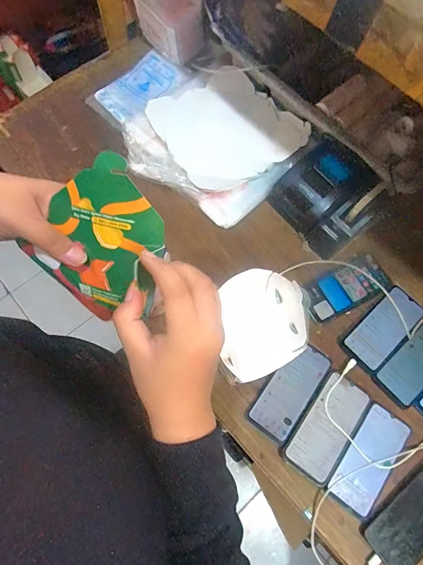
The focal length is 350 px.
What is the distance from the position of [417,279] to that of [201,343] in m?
0.56

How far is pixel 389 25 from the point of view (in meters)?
0.33

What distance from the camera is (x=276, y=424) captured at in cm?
56.1

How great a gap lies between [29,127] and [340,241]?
66.7 centimetres

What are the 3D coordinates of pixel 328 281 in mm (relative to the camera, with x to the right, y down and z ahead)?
(212, -2, 634)

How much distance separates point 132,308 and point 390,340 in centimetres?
49.8

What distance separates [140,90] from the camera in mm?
740

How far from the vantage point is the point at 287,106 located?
68.9 centimetres

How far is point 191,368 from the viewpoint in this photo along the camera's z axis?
0.26 meters

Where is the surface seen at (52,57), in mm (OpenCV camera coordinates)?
(-595, -840, 1307)

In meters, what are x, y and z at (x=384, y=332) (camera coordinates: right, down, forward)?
(0.297, 0.085, 0.602)

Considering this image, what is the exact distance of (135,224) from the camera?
0.891ft

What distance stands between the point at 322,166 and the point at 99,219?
18.95 inches

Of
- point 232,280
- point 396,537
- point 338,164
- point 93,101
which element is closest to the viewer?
point 232,280

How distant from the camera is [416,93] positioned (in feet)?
1.16

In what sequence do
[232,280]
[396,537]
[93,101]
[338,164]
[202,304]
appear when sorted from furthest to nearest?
[93,101] → [338,164] → [396,537] → [232,280] → [202,304]

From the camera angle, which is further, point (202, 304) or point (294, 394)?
point (294, 394)

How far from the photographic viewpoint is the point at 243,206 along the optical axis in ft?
2.20

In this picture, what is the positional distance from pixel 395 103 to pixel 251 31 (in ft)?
0.98

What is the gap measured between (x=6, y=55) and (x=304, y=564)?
195.1cm

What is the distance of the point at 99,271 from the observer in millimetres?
291

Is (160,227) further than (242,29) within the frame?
No

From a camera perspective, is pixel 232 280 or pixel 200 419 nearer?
pixel 200 419
